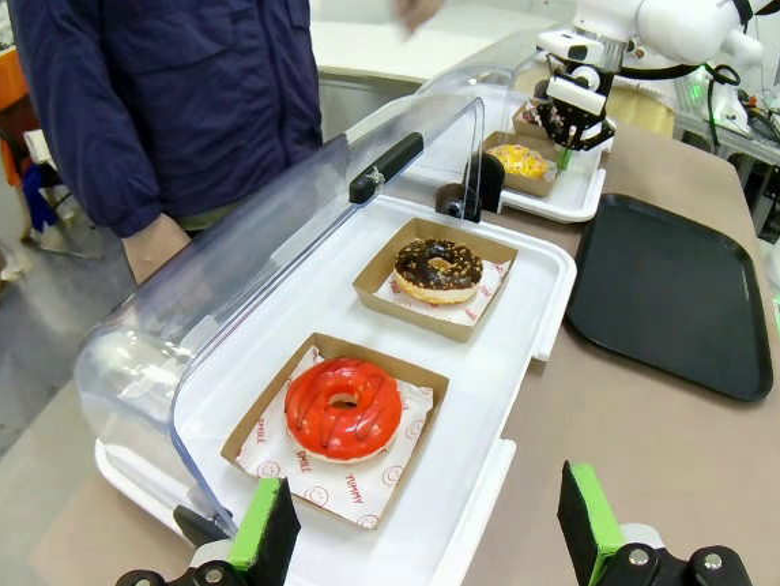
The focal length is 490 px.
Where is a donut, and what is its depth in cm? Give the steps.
Pixel: (342, 406)
Edge pixels: (285, 409), (400, 409)
Apparent size = 400 - 285 = 115 px
True size ~ 9.1 cm
Distance from the camera = focal length * true size / apparent size = 490 * 9.1 / 115 = 38.8 cm
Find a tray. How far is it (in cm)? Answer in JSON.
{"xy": [666, 292], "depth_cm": 53.9}
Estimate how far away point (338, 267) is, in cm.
54.6
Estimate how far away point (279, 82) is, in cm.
64.8
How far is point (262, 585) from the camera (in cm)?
10.2
